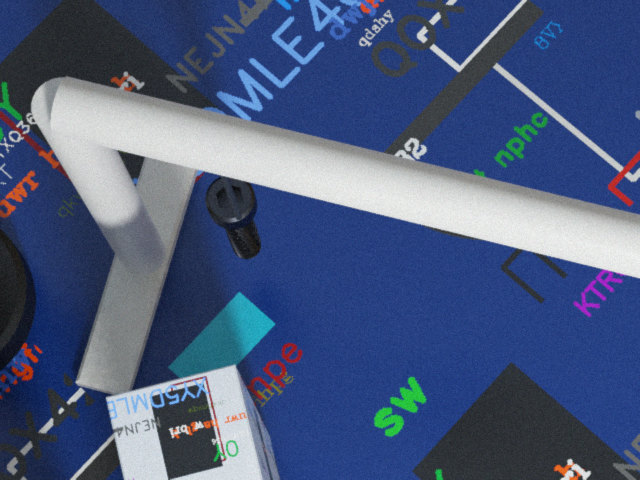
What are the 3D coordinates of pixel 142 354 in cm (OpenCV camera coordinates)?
(-9.9, 6.4, 112.4)

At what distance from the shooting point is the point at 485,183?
86.0 cm

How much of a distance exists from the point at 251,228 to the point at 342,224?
113 mm

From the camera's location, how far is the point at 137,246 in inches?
42.25

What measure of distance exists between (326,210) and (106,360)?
0.492 feet

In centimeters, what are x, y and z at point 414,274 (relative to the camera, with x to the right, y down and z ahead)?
(5.3, 1.9, 112.9)

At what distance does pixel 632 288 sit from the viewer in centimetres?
112.0

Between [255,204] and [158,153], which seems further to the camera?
[255,204]

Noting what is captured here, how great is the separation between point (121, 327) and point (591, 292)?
0.857ft

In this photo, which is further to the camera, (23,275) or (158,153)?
(23,275)

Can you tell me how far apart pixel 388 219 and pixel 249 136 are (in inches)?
11.02

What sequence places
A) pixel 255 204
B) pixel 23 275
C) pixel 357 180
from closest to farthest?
pixel 357 180 → pixel 255 204 → pixel 23 275

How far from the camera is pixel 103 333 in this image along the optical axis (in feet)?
3.670

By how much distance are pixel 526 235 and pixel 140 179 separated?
345 millimetres

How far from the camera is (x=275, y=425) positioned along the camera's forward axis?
111.1cm

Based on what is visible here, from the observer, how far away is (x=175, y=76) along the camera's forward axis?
46.05 inches

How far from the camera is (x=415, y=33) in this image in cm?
116.8

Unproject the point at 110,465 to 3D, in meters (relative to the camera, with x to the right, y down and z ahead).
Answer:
(-0.115, 0.124, 1.111)

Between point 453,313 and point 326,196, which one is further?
point 453,313

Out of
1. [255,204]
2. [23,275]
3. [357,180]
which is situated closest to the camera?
[357,180]

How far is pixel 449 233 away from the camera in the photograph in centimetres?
92.1

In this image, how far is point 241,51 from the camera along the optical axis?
117.1cm

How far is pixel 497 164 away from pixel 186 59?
0.191m
